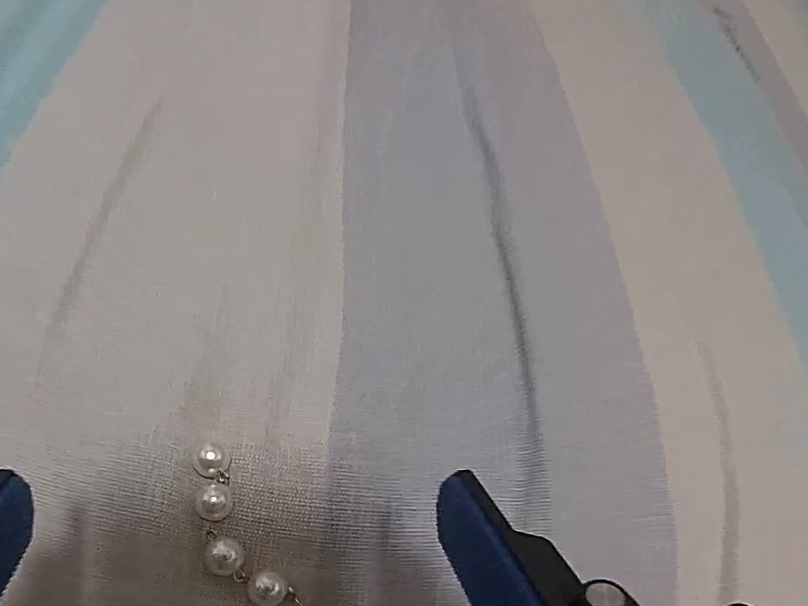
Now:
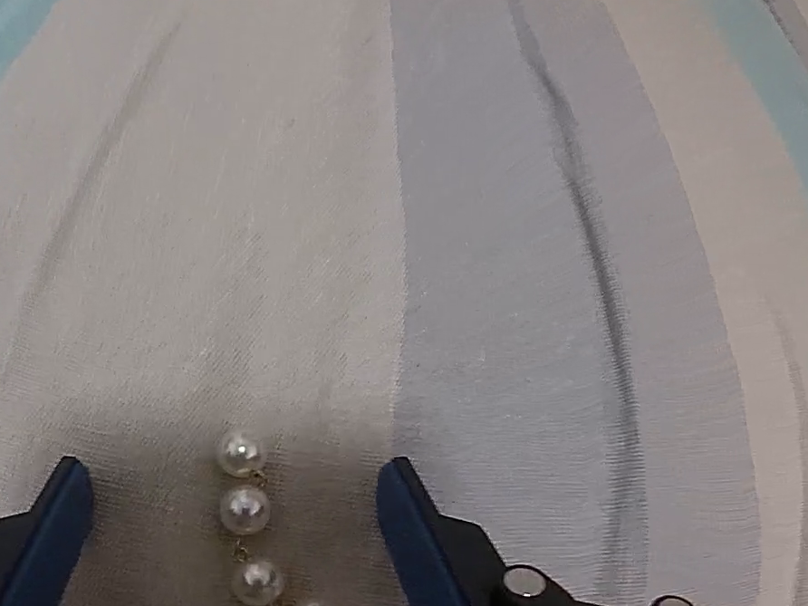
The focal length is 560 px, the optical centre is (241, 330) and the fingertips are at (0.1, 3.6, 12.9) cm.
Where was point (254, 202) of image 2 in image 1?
[227, 258]
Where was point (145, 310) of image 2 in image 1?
[139, 347]
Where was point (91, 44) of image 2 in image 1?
[94, 111]
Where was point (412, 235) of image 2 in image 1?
[352, 284]
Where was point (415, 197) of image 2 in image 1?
[357, 251]
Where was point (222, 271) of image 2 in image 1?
[201, 313]
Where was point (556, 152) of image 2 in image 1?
[486, 204]
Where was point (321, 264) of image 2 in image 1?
[279, 308]
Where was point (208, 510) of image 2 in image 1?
[187, 502]
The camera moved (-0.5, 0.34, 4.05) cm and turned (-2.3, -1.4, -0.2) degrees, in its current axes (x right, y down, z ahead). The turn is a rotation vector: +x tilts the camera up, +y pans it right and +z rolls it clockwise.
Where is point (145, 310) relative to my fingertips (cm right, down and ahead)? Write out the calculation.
Same point in image 1: (139, 347)
Lens distortion: too large to triangulate
Depth by eye ~ 14.1 cm
Right of the camera = (x - centre x) * depth / focal length = (145 - 241) * 14.1 / 560 = -2.4 cm
Down from the camera = (y - centre y) * depth / focal length = (310 - 330) * 14.1 / 560 = -0.5 cm
From the fingertips = (right, down, depth) - fingertips = (-2.4, -0.5, 14.1) - (0.1, 3.6, 12.9) = (-2.5, -4.1, 1.2) cm
Between the fingers? no
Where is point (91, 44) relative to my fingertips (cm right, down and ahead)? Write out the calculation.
Same point in image 1: (94, 111)
Lens distortion: too large to triangulate
Depth by eye ~ 18.4 cm
Right of the camera ~ -5.6 cm
Down from the camera ~ -10.7 cm
From the fingertips = (right, down, depth) - fingertips = (-5.6, -10.7, 18.4) - (0.1, 3.6, 12.9) = (-5.7, -14.3, 5.5) cm
Between the fingers? no
